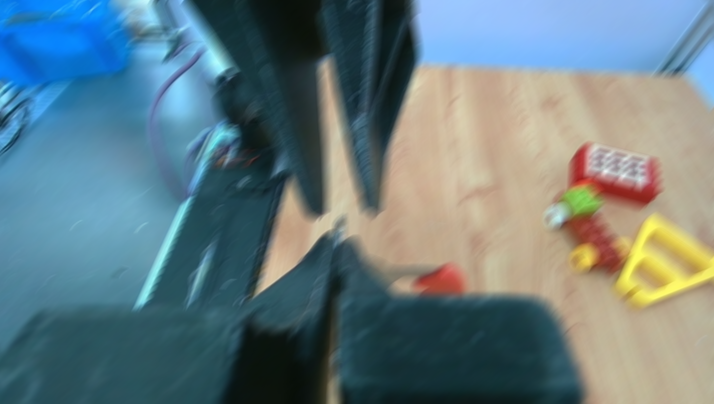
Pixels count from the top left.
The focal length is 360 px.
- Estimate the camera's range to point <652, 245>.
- Roughly 46.2 cm.
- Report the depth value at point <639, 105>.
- Roughly 63.5 cm.
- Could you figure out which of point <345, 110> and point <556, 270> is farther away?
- Point <556, 270>.
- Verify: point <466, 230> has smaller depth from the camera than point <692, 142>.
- Yes.
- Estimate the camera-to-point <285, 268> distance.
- Roughly 45.6 cm.
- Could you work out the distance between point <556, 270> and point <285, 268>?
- Roughly 33.8 cm.
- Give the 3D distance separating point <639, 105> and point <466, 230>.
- Roughly 43.9 cm.
